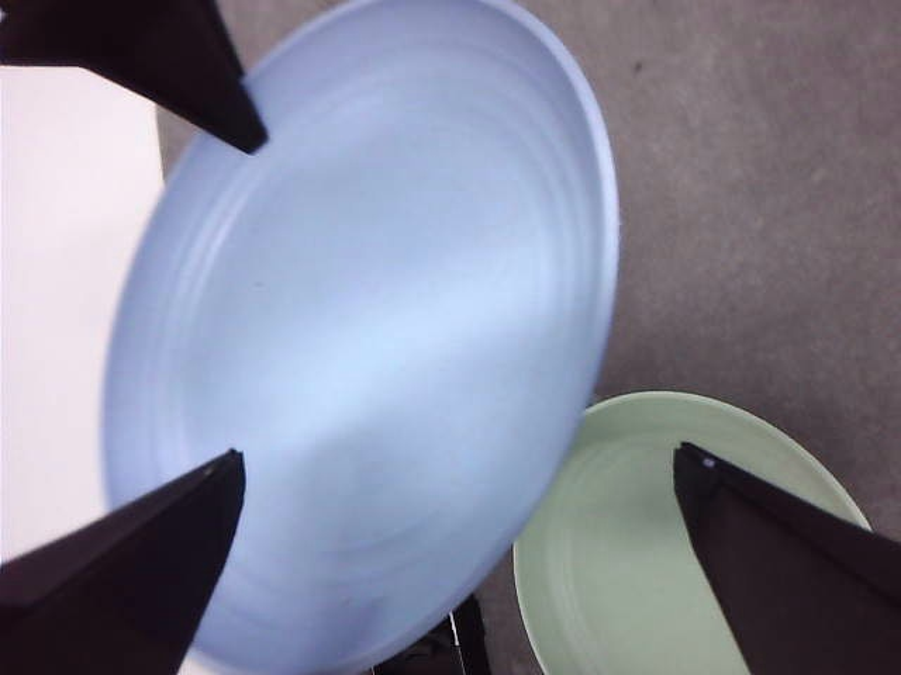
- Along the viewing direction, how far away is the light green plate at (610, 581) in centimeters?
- Around 36.9 cm
